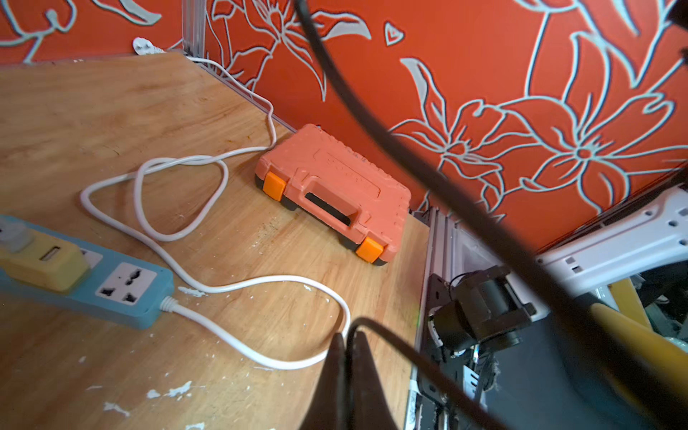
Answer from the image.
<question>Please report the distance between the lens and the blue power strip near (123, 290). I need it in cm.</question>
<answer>Looks like 22.8 centimeters.</answer>
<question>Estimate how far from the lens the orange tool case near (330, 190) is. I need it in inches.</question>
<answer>The camera is 16.2 inches from the orange tool case near (330, 190).</answer>
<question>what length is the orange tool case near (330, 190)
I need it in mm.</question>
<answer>Roughly 263 millimeters.</answer>
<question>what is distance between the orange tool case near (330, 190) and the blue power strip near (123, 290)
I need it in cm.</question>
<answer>I get 27.9 centimeters.</answer>
